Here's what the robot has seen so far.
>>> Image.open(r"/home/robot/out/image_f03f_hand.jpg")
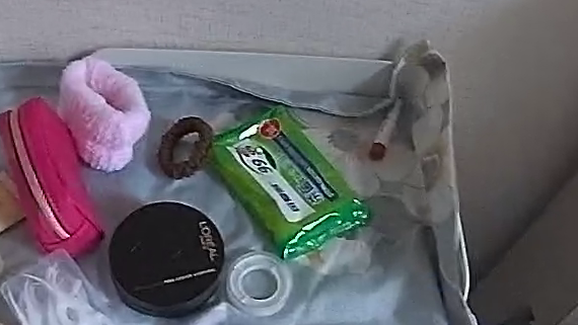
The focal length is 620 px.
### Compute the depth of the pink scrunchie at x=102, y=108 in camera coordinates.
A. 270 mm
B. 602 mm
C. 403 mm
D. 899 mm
C

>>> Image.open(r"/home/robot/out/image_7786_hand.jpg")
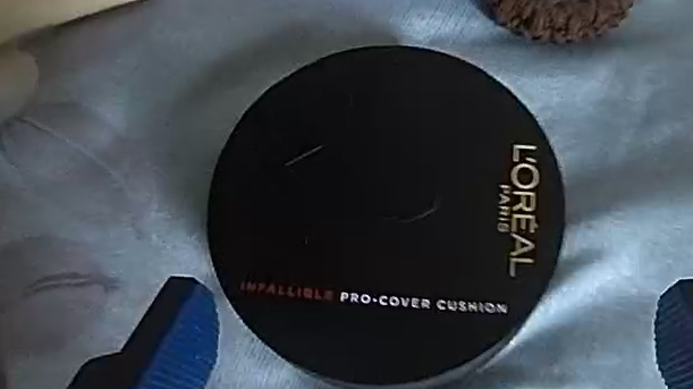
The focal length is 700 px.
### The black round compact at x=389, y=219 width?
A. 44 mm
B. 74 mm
B

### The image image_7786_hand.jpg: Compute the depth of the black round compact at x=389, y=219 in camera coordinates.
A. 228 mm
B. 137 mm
B

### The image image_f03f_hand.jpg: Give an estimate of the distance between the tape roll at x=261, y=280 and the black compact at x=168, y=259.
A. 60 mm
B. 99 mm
A

